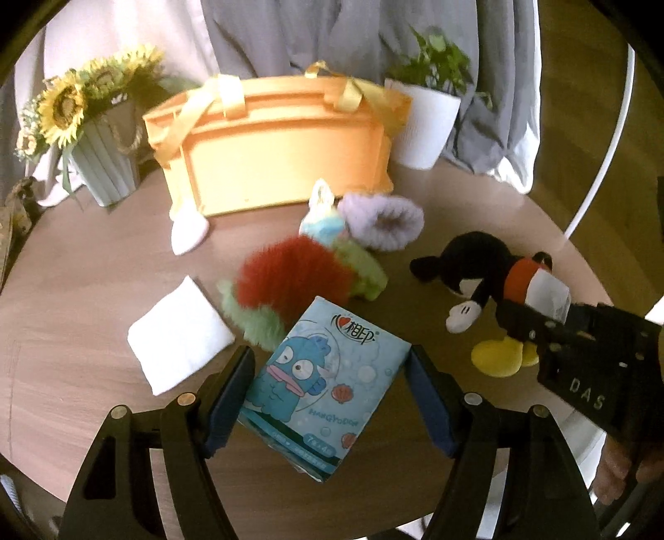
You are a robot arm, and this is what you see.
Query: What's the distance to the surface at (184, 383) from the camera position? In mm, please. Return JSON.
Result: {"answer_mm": 156}
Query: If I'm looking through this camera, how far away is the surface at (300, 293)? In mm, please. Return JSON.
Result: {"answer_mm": 139}
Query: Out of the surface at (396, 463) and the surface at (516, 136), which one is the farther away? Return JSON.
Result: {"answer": "surface at (516, 136)"}
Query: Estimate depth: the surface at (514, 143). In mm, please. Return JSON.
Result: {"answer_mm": 380}
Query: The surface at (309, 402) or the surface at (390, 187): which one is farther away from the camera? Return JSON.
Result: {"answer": "surface at (390, 187)"}
